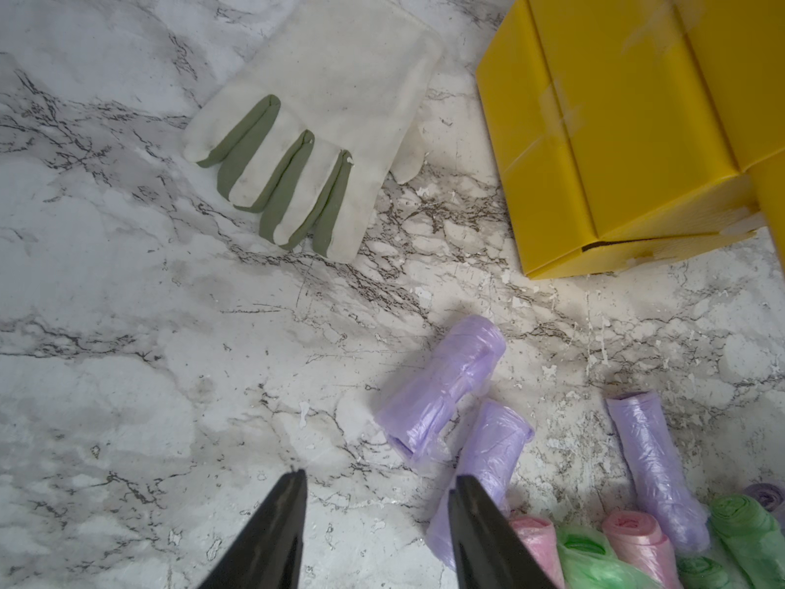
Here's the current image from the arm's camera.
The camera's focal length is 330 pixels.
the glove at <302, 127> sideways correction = 5.6 centimeters to the left.
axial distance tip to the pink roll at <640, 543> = 7.0 centimeters.
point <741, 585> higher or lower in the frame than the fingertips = Lower.
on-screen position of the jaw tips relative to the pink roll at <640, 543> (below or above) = Above.
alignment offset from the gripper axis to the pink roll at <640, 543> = 18.4 centimeters to the right, 15.6 centimeters down.
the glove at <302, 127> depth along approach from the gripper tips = 22.5 centimeters.
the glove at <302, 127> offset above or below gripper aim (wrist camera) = 8.4 centimeters up.
